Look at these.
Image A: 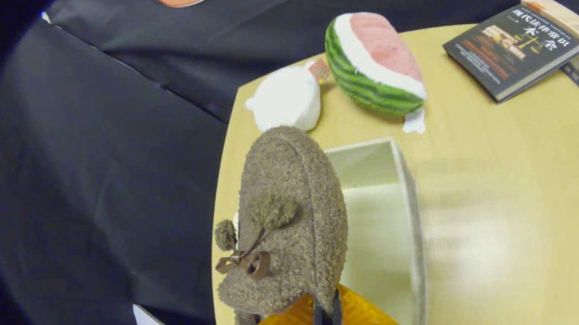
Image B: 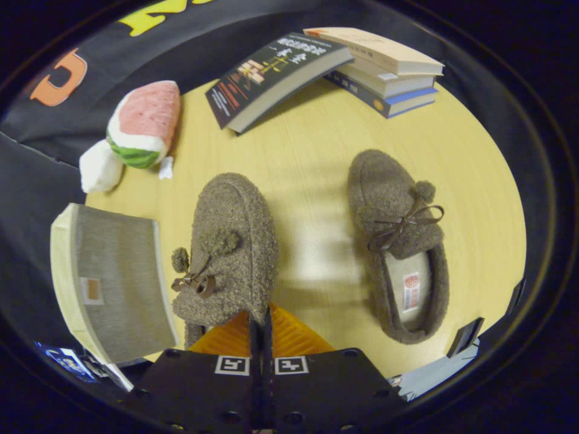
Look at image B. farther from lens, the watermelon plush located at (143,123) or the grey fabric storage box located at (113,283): watermelon plush
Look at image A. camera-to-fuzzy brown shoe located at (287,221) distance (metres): 0.13
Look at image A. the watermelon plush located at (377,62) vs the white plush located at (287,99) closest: watermelon plush
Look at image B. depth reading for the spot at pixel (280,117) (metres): 0.30
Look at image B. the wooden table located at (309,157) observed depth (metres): 0.27
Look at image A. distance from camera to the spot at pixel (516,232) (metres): 0.20
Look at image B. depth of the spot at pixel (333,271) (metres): 0.22
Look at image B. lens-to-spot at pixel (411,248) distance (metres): 0.14
